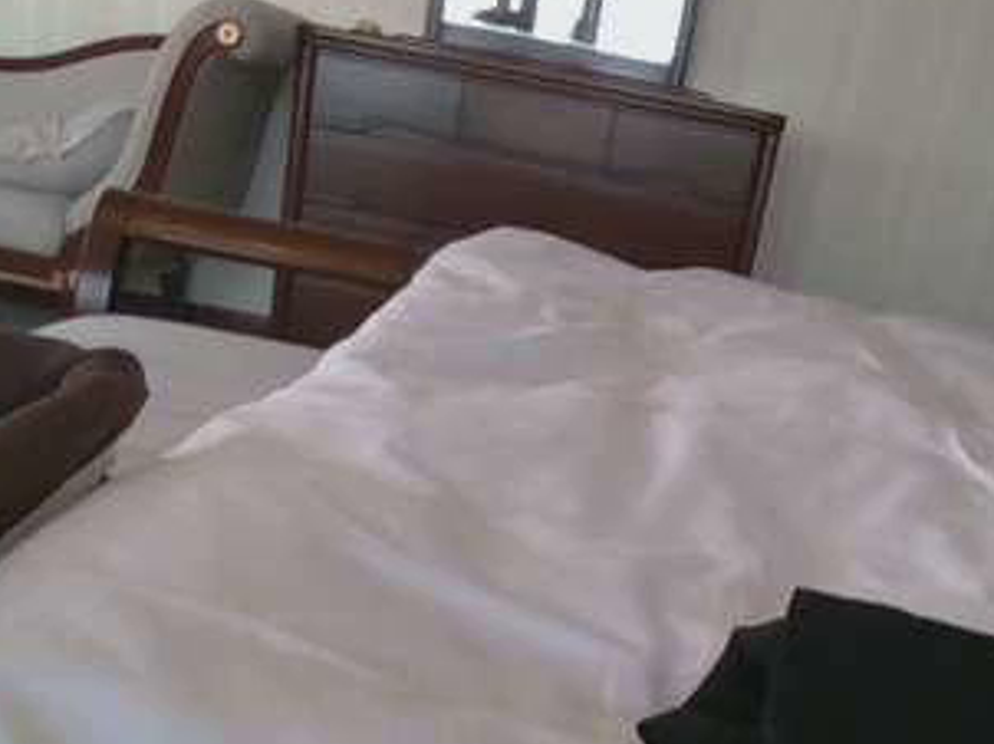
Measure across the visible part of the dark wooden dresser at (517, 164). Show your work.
Real span ≈ 113.3 cm
Opposite edges: (292, 121), (761, 211)
Span in pixels = √((761 - 292)² + (211 - 121)²) = 478 px
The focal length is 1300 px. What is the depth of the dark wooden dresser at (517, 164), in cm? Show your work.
Depth = focal length · real span / span in pixels = 1300 · 113.3 / 478 = 308.1 cm
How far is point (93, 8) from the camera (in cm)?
342.6
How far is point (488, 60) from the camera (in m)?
3.035
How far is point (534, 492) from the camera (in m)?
0.617
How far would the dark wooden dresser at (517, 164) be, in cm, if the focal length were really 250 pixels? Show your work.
Depth = focal length · real span / span in pixels = 250 · 113.3 / 478 = 59.3 cm
